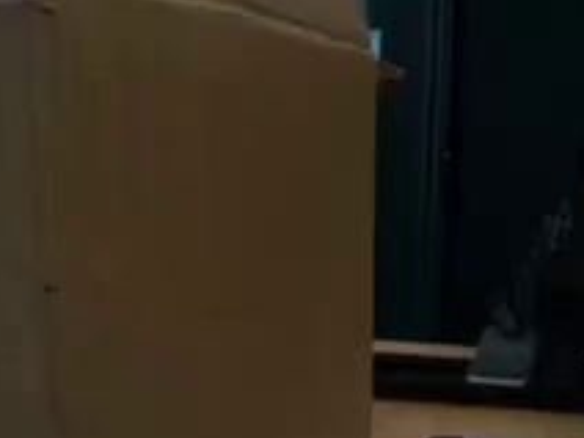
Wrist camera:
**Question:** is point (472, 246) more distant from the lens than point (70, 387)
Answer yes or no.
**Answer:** yes

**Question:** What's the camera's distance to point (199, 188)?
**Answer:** 18.3 cm

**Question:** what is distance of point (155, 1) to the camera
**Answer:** 16.7 cm

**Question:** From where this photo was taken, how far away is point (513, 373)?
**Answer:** 73.7 cm

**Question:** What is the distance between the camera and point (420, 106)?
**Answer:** 104.2 cm

